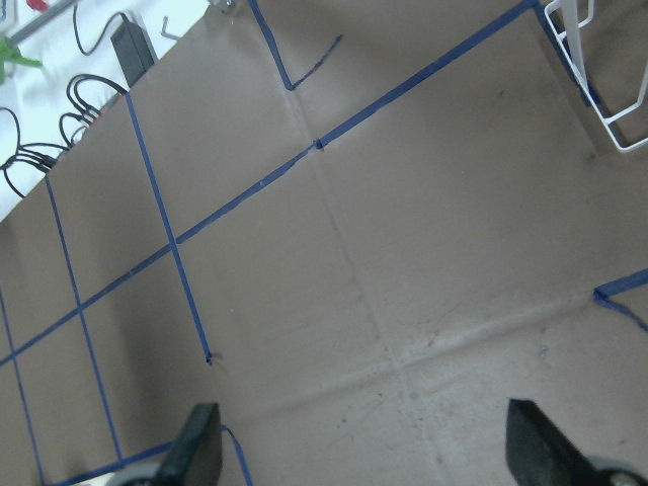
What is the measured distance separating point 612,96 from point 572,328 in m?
0.184

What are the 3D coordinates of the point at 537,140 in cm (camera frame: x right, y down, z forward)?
(17.5, -8.6, 39.1)

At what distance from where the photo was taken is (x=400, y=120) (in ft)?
1.495

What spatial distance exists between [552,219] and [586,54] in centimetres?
13.3

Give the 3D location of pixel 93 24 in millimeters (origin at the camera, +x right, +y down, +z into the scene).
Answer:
(-420, -395, 847)

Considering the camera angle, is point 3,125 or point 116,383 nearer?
point 116,383

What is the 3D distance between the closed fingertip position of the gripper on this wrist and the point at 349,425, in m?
0.349

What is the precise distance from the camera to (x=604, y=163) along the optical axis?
365 millimetres

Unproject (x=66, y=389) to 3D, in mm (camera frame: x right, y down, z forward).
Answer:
(-423, 238, 764)

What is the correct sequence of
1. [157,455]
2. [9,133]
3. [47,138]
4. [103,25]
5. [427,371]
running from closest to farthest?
[427,371] → [157,455] → [103,25] → [47,138] → [9,133]

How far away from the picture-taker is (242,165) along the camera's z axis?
562 mm

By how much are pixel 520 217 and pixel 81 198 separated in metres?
0.648

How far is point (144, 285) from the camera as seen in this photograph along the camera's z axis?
0.658 metres

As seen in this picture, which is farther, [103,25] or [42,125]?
[42,125]

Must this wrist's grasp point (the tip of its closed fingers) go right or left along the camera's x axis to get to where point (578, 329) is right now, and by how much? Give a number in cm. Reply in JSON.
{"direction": "right", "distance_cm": 19.0}

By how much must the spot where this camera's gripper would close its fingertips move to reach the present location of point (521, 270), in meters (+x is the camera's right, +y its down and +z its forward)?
(0.153, -0.034, 0.237)

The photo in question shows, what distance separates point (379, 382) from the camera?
467 mm

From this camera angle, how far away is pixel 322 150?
1.650 ft

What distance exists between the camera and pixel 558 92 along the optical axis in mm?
383

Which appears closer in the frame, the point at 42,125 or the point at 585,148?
the point at 585,148

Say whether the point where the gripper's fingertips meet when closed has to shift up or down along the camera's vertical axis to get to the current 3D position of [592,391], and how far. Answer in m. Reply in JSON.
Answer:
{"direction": "down", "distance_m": 0.059}

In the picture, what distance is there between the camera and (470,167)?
1.379ft

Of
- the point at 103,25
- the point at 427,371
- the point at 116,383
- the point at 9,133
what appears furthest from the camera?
the point at 9,133

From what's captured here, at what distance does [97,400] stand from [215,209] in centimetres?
37.5

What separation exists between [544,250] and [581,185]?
59 mm

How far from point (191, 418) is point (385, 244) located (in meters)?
0.347

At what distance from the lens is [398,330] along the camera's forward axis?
456mm
